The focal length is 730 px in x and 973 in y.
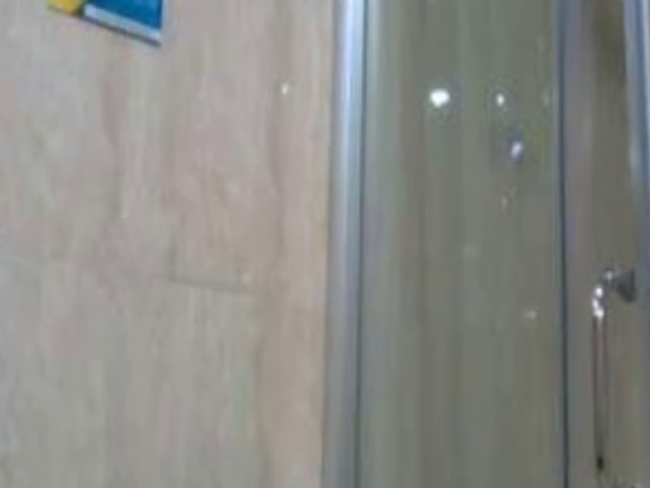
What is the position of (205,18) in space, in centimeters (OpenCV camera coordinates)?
(-13.6, -20.0, 92.5)

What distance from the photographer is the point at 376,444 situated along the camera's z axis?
879 millimetres

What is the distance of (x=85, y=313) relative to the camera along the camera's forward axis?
80.9 centimetres

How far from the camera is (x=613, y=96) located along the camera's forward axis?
0.628 metres

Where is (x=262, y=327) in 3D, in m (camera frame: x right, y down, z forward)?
(-0.070, 0.076, 0.894)

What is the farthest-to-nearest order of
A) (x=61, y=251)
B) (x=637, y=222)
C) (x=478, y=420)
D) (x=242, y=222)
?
(x=242, y=222) → (x=61, y=251) → (x=478, y=420) → (x=637, y=222)

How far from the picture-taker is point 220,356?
864 millimetres

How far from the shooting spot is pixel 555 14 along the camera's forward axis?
2.268 feet

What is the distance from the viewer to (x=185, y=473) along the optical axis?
82.4 cm

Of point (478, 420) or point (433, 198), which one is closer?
point (478, 420)

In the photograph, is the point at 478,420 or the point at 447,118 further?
the point at 447,118

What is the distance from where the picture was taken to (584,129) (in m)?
0.640

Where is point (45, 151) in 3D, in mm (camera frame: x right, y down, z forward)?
(-282, -69, 819)

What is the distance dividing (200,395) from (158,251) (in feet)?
0.425

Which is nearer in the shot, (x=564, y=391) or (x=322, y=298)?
(x=564, y=391)

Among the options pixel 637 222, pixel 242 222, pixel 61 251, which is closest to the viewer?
pixel 637 222

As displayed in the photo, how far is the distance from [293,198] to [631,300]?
470 millimetres

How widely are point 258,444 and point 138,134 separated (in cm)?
29.6

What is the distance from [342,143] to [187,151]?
197 mm

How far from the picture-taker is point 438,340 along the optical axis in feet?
2.706

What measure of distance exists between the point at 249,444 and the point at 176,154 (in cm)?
26.5

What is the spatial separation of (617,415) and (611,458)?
28 millimetres

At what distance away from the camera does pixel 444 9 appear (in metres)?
0.936
